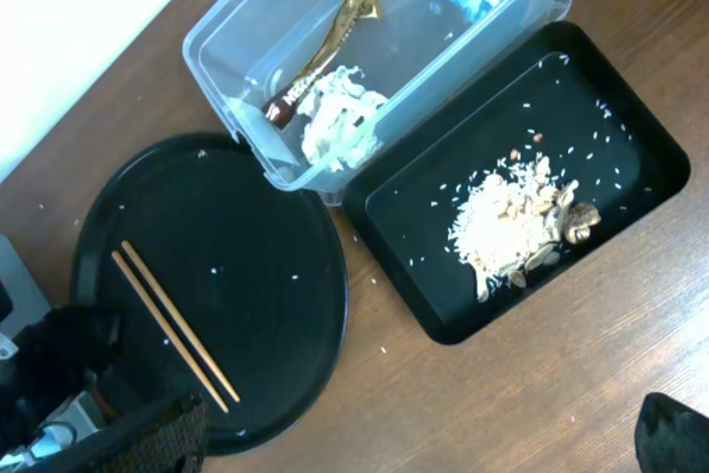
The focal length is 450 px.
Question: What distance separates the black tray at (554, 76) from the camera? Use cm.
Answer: It's about 43.2 centimeters away.

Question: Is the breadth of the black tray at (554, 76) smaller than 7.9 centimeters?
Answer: No.

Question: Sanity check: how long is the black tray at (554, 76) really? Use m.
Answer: I'd say 0.277 meters.

